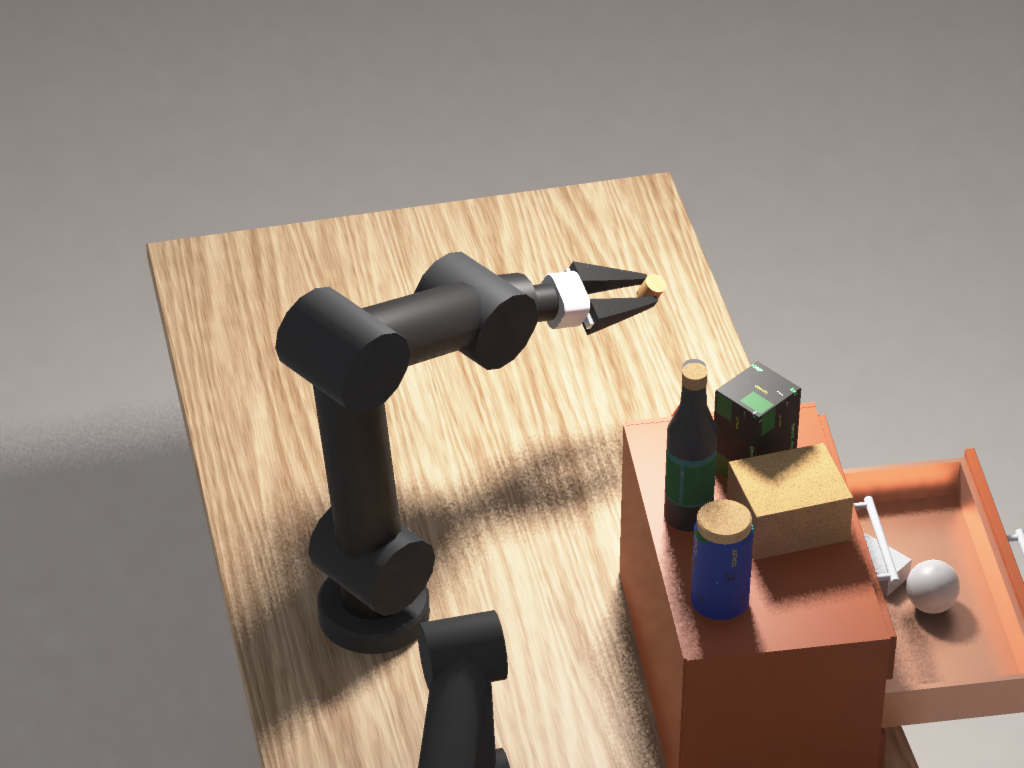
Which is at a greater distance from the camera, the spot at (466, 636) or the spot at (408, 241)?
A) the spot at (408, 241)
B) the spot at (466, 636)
A)
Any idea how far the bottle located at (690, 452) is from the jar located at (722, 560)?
0.5 ft
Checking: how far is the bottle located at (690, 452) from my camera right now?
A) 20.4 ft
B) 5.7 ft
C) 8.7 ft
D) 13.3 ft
D)
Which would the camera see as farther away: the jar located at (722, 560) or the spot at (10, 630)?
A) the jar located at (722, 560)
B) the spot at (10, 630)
B)
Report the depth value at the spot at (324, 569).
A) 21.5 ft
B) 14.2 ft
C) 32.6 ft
B)
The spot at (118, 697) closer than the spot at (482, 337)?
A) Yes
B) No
B)
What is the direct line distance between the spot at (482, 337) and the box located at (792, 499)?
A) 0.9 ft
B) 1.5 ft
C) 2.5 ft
B)
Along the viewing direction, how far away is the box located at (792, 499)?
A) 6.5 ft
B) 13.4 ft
B)
